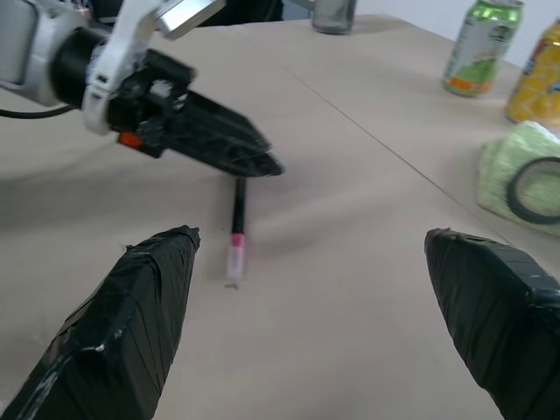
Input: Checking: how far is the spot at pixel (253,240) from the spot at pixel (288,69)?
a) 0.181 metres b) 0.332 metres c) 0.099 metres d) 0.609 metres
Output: b)
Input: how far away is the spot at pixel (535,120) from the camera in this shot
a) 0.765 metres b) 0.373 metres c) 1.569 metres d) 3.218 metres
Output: b)
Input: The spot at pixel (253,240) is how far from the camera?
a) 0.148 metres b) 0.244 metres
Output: b)
